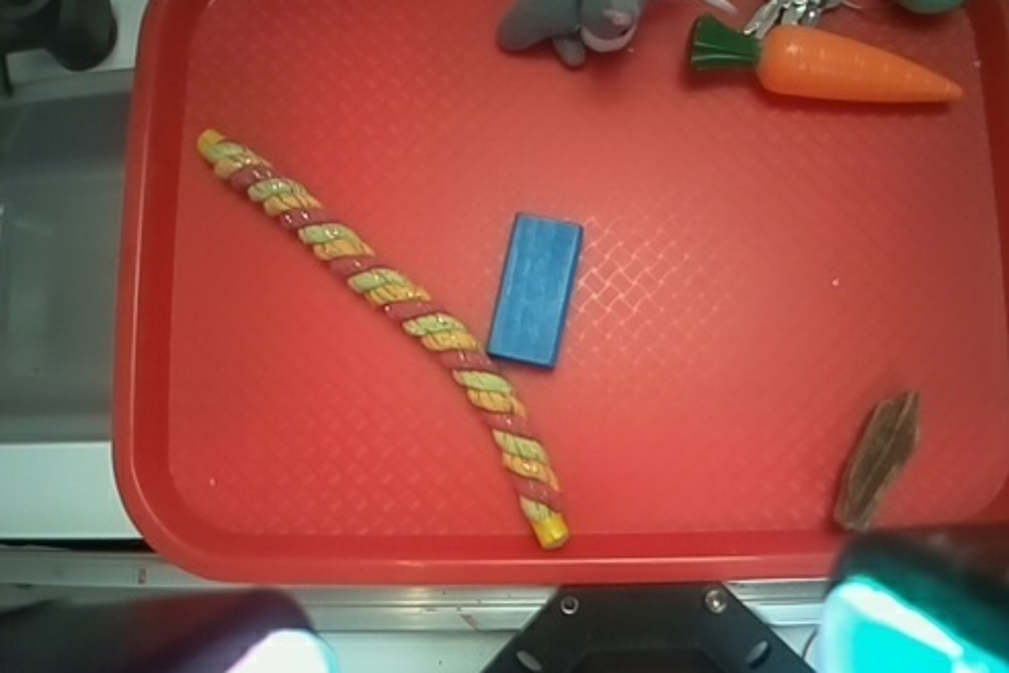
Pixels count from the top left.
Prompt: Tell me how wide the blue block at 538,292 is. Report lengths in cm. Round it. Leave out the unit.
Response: 3

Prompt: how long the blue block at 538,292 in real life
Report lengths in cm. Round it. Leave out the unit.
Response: 6

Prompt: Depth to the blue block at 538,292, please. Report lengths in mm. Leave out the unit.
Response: 287

